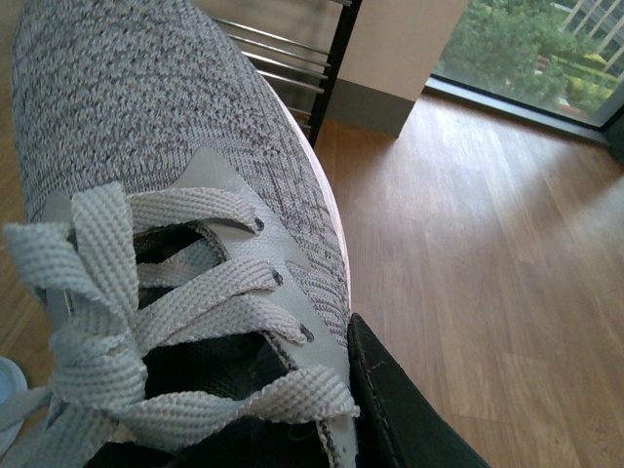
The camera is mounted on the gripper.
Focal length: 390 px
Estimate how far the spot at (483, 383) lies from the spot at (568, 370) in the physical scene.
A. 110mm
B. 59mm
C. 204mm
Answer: C
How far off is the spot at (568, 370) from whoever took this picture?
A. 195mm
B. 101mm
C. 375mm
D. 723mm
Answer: D
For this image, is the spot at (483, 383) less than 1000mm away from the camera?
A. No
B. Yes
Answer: B
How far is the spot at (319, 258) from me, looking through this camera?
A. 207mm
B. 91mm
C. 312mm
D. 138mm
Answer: B
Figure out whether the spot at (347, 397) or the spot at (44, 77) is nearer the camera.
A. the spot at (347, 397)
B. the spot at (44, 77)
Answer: A
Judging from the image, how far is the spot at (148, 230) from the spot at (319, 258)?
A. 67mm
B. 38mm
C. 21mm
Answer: B
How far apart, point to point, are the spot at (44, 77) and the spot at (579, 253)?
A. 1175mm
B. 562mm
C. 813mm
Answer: A
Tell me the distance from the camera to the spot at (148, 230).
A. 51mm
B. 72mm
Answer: B
